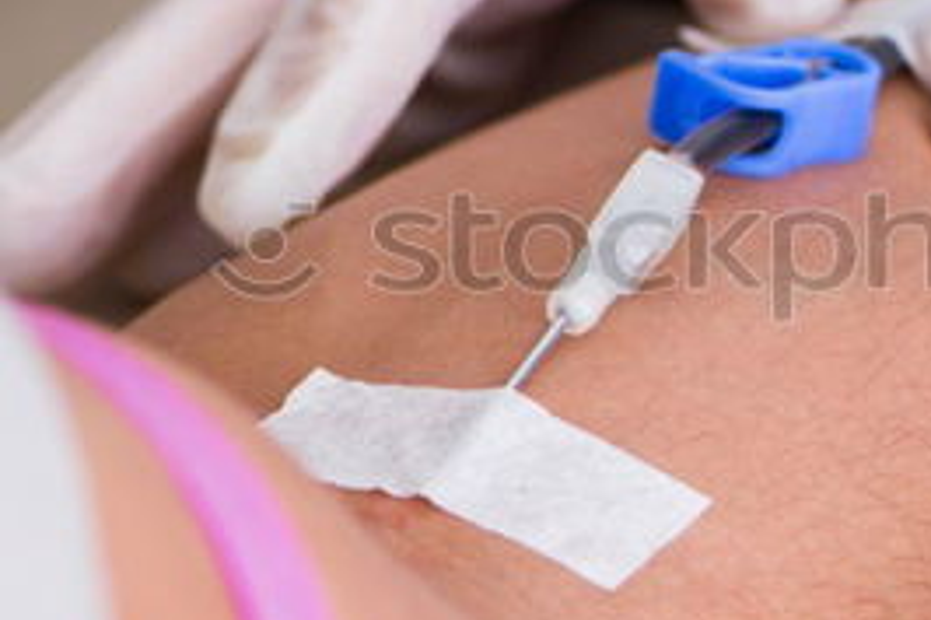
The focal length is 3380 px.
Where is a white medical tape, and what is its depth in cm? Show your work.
Position in the image: (491, 467)
Opposite edges: (285, 404), (684, 527)
Size in the image = √((684 - 285)² + (527 - 404)²) = 418 px
Physical size ≈ 6.1 cm
Distance from the camera = focal length · physical size / size in the image = 3380 · 6.1 / 418 = 49.3 cm
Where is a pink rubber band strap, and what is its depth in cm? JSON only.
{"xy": [239, 558], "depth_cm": 42.0}
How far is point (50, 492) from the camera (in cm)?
40.5
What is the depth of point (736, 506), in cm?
50.9
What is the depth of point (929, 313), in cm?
54.5
